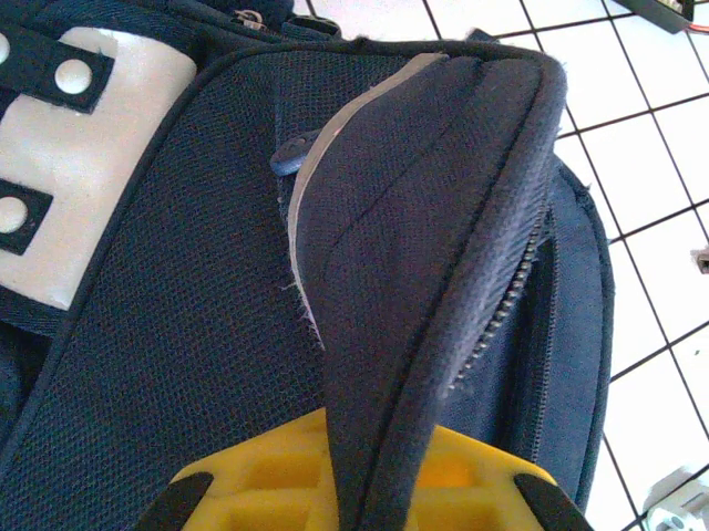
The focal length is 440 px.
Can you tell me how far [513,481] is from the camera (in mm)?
62

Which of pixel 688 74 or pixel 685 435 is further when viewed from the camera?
pixel 688 74

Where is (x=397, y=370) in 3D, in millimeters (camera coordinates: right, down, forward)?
(6, 14, 60)

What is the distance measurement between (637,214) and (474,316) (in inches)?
16.09

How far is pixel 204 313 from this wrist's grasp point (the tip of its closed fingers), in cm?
6.5

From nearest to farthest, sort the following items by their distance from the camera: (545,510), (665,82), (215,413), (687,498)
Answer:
(545,510)
(215,413)
(687,498)
(665,82)

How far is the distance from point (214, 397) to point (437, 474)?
0.077 meters

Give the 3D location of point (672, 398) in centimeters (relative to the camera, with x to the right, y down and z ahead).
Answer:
(26.5, 10.8, 35.9)

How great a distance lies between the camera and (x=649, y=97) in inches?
16.50

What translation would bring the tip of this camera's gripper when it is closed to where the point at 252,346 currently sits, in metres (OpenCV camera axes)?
(-0.031, -0.011, 0.034)

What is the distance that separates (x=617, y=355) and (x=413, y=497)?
0.361m

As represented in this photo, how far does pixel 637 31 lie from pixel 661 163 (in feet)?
0.457

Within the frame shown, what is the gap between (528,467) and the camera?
0.066 m

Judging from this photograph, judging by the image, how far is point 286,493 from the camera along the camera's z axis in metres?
0.060

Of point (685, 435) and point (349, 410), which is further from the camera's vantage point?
point (685, 435)

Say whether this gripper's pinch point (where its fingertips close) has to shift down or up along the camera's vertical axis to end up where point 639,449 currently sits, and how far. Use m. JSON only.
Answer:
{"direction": "down", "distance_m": 0.108}

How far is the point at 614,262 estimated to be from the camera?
1.205 ft

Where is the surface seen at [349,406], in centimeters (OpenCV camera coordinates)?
(0.0, 2.1, 6.6)

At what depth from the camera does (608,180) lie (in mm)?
383

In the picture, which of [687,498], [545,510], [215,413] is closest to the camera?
[545,510]

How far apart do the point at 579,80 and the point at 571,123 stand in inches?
1.89

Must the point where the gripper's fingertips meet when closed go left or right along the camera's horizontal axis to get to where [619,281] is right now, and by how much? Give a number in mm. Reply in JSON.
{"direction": "right", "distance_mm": 223}

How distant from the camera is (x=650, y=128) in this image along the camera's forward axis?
41.2 centimetres

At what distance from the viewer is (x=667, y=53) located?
17.28 inches

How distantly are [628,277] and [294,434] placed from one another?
0.382 metres

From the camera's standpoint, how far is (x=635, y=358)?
355 mm

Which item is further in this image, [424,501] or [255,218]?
[255,218]
